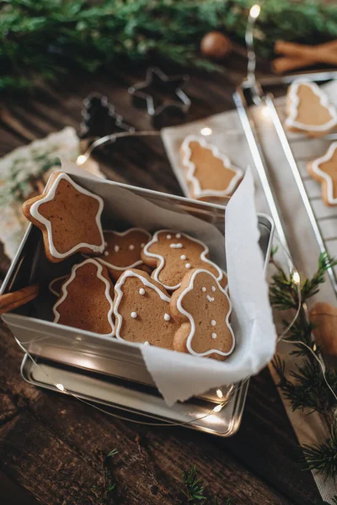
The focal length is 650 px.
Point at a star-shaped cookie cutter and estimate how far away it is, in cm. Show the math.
Position in the image: (166, 104)
Opposite edges: (129, 87), (189, 104)
Span in pixels = √((189 − 129)² + (104 − 87)²) = 62 px
Real span ≈ 7.1 cm
Distance = focal length × real span ÷ span in pixels = 650 × 7.1 ÷ 62 = 74.4 cm
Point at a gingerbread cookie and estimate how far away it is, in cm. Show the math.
Position in the image: (66, 218)
Opposite edges: (48, 183), (90, 255)
Span in pixels = √((90 − 48)² + (255 − 183)²) = 83 px
Real span ≈ 6.7 cm
Distance = focal length × real span ÷ span in pixels = 650 × 6.7 ÷ 83 = 52.5 cm
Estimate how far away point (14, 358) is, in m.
0.590
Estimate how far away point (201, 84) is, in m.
0.758
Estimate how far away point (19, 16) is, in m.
0.717
